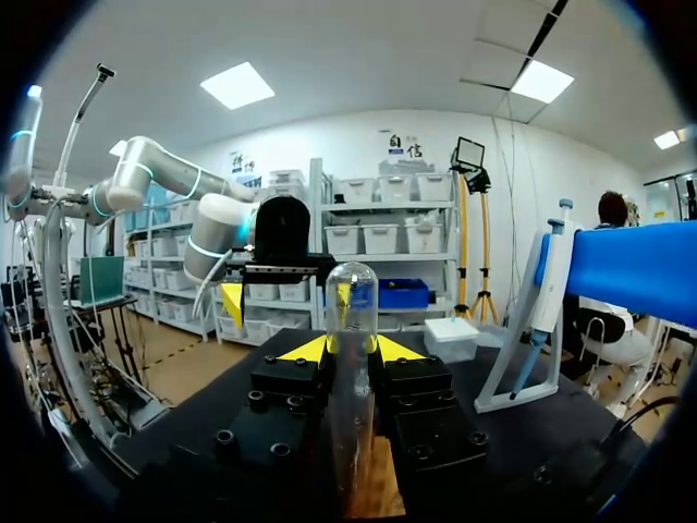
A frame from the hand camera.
How do the point at 478,196 and the point at 501,387 compare, which is closer to the camera? point at 501,387
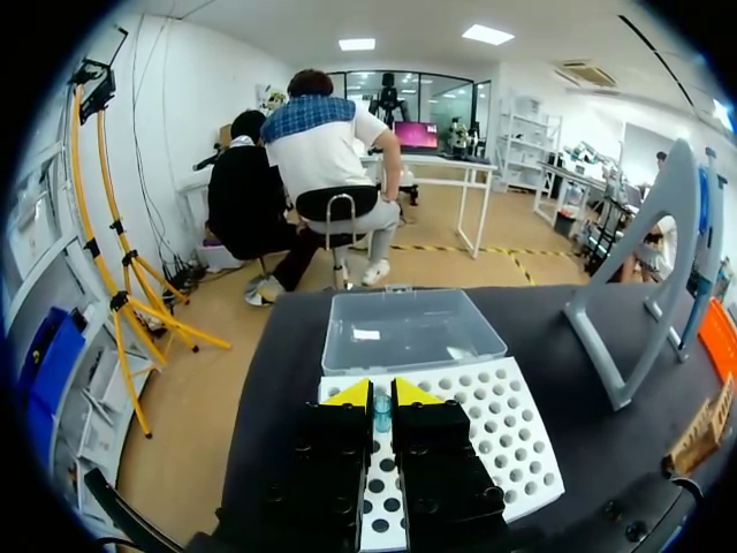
How do the point at 411,164 and the point at 370,86 compare, which is closer to the camera? point at 411,164
